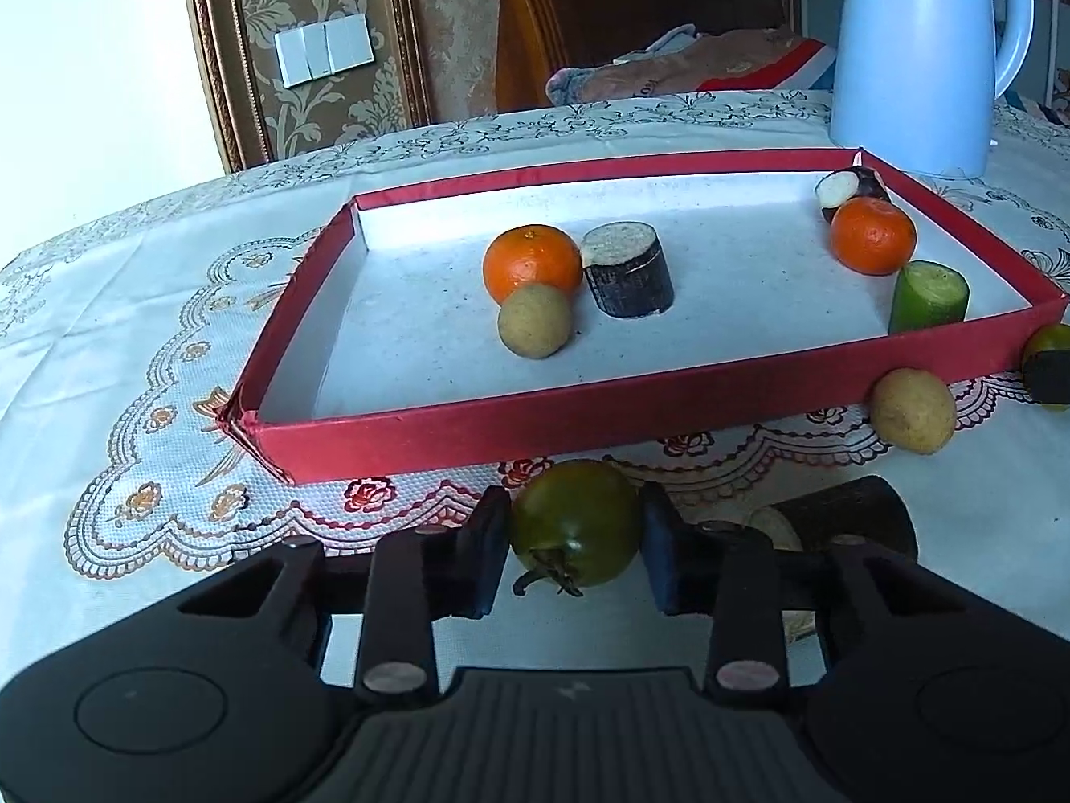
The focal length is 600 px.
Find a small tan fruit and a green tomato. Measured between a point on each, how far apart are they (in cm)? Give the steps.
Small tan fruit: at (913, 411), depth ≈ 17.1 cm
Green tomato: at (577, 522), depth ≈ 13.6 cm
Offset in the image plane ≈ 11.0 cm
Depth offset = 17.1 - 13.6 = 3.5 cm
Straight-line distance = sqrt(offset in the image plane^2 + depth offset^2) = sqrt(11.0^2 + 3.5^2) = 11.5 cm
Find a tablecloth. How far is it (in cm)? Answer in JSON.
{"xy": [58, 321], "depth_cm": 32.2}
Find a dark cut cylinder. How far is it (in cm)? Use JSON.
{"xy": [853, 518], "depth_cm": 12.5}
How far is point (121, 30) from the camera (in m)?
0.558
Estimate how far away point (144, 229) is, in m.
0.444
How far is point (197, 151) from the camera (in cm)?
71.5
